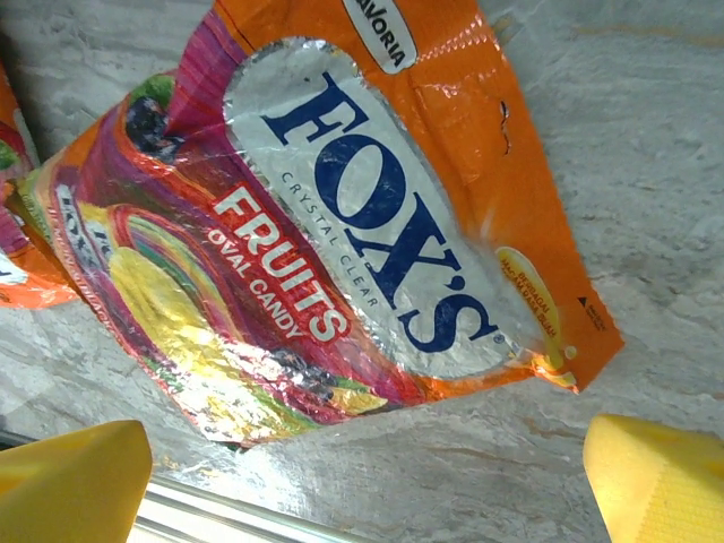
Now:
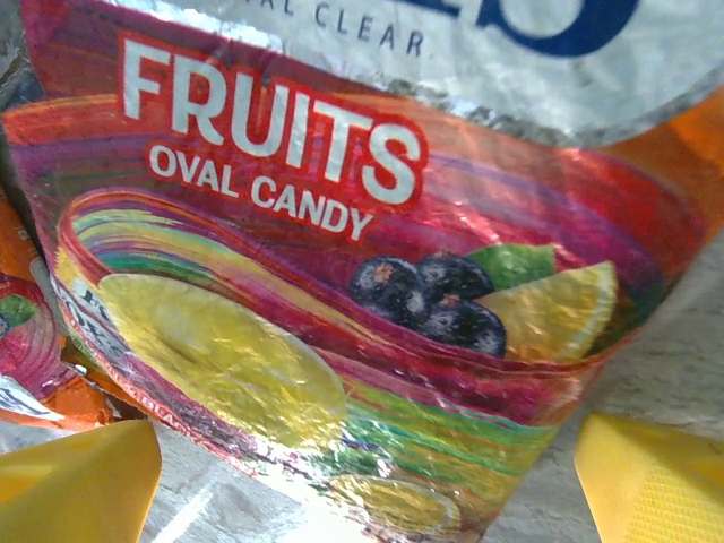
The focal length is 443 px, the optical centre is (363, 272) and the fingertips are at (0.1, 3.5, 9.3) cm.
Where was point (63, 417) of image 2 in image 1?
[29, 276]
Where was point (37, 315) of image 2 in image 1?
[17, 164]
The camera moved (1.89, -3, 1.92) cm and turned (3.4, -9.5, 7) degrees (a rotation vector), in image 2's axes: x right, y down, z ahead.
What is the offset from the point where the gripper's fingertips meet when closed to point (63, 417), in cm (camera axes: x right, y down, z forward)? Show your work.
Same point in image 1: (29, 276)
Lens distortion: small
Corrected for the turn = (29, 276) rotated by (-3.4, 9.5, -7) degrees = (135, 333)
Disparity in y = 333 - 417 = -84 px
Pixels from centre = 333 - 272 = 61 px
Depth = (focal length * move down - pixels from centre * move ahead) / disparity = (443 * (-3) - 61 * 1.92) / (-84) = (-1329 - 117.12) / (-84) = -1446.12 / (-84) = 17.2 cm
Right of the camera ~ -11.8 cm
Down from the camera ~ 5.8 cm
From the fingertips = (right, down, depth) - fingertips = (-11.8, 5.8, 17.2) - (0.1, 3.5, 9.3) = (-11.9, 2.3, 7.9) cm
Is that point where the fingertips would close? no
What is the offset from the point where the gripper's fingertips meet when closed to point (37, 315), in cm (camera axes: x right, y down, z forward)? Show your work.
Same point in image 1: (17, 164)
Lens distortion: small
Corrected for the turn = (17, 164) rotated by (-3.4, 9.5, -7) degrees = (117, 235)
Disparity in x = 117 - 37 = 80 px
Pixels from centre = 117 - 363 = -246 px
Depth = (focal length * move right - pixels from centre * move ahead) / disparity = (443 * 1.89 - (-246) * 1.92) / 80 = (837.27 - (-472.32)) / 80 = 1309.59 / 80 = 16.4 cm
Right of the camera = (x - centre x) * depth / focal length = (37 - 363) * 16.4 / 443 = -12.1 cm
Down from the camera = (y - centre y) * depth / focal length = (315 - 272) * 16.4 / 443 = 1.6 cm
From the fingertips = (right, down, depth) - fingertips = (-12.1, 1.6, 16.4) - (0.1, 3.5, 9.3) = (-12.2, -1.9, 7.1) cm
Is that point where the fingertips would close? no
